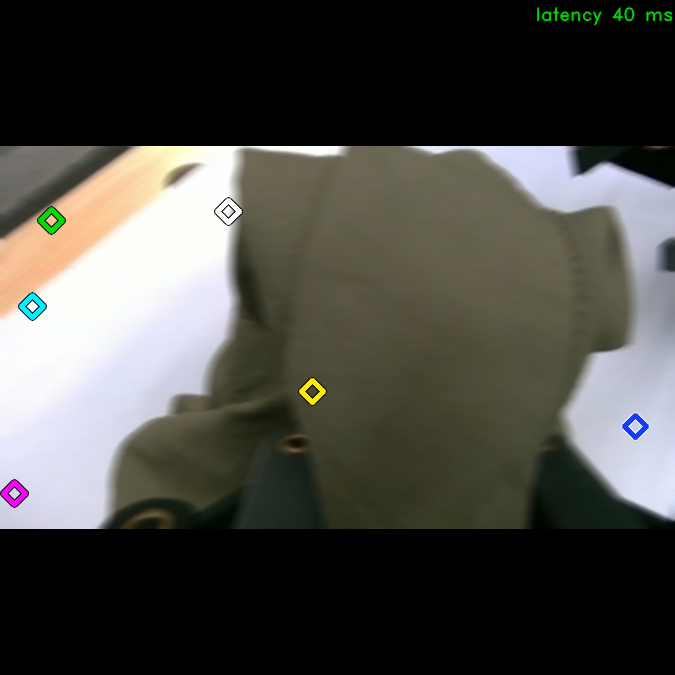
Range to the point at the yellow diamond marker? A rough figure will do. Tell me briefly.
Roughly 68 millimetres from the viewpoint.
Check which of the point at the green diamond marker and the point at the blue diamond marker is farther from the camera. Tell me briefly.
I'd go with the point at the green diamond marker.
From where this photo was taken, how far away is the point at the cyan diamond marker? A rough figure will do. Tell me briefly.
343 millimetres or so.
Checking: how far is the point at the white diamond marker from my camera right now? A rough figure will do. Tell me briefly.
It's about 391 millimetres away.
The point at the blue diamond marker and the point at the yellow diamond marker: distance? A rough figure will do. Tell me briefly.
My estimate is 317 millimetres.
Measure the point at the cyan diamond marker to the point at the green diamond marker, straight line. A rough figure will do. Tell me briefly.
Close to 114 millimetres.
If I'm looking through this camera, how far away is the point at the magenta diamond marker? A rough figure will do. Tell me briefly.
It's 275 millimetres away.
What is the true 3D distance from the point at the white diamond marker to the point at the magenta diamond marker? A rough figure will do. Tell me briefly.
It comes to 270 millimetres.
